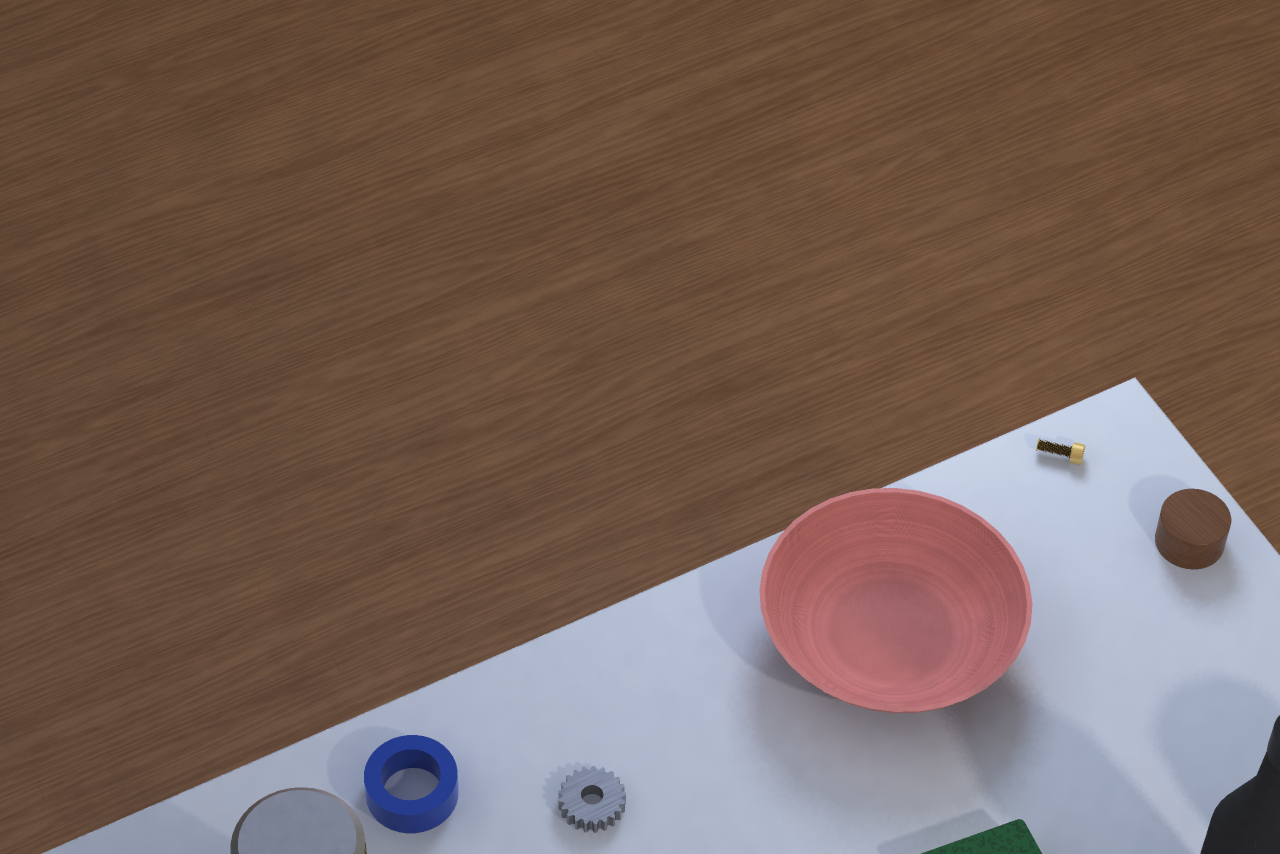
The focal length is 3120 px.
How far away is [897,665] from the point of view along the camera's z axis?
1.740m

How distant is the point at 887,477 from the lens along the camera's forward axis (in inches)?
101.99

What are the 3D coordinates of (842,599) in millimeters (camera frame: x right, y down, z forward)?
(115, 98, 1767)

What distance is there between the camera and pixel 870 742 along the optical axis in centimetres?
171.3

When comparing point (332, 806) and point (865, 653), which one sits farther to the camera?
point (865, 653)

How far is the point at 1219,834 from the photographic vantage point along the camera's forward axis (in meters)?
1.512

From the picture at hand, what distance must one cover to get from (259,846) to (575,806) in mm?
211

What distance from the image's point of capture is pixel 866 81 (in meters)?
2.872

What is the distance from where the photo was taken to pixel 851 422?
8.615 feet

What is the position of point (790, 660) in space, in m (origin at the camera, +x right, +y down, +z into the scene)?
(0.082, 0.127, 1.701)

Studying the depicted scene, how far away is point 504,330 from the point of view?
105.62 inches

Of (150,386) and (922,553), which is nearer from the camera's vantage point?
(922,553)

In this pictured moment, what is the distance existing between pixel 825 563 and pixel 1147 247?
1.064 meters

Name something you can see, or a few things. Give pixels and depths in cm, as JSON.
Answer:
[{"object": "cylinder", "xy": [1192, 528], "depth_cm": 177.6}]

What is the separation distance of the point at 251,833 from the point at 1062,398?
126.0 centimetres

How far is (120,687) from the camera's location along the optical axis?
8.049 feet

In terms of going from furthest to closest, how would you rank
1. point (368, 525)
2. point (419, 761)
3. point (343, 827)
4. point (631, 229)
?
point (631, 229)
point (368, 525)
point (419, 761)
point (343, 827)

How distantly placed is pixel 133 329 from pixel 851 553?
3.507 ft
